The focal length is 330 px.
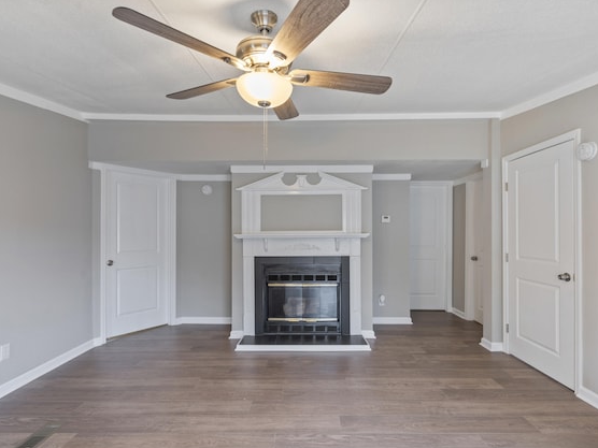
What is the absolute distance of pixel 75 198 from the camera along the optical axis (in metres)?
3.29

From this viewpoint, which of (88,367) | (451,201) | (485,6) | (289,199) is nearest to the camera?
(485,6)

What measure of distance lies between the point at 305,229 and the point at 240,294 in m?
1.07

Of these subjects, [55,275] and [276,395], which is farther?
[55,275]

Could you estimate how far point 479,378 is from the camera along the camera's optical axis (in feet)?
8.98

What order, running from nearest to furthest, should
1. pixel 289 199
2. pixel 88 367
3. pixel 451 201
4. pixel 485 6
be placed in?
pixel 485 6, pixel 88 367, pixel 289 199, pixel 451 201

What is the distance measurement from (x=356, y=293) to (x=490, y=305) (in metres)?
1.37

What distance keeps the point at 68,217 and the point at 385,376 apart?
327cm

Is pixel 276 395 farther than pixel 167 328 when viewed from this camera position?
No

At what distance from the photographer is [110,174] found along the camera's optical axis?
3.67 m

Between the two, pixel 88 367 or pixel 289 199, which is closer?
pixel 88 367

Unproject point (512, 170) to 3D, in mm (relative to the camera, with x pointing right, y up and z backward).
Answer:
(2068, 520, -3173)

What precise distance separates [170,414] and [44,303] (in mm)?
1631

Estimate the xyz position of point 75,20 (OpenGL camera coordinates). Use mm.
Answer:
(-1222, 1113, -1822)

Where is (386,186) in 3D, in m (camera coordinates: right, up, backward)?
(1.17, 0.50, -4.38)

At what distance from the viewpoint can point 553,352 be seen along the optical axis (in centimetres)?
270

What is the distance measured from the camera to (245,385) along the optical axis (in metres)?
2.66

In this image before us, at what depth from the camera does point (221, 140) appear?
3.44m

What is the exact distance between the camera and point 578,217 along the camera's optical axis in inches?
96.8

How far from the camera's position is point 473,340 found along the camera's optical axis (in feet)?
12.1

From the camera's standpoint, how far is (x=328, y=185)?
3735mm

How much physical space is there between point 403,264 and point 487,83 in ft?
7.92

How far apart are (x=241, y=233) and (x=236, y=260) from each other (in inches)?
12.5
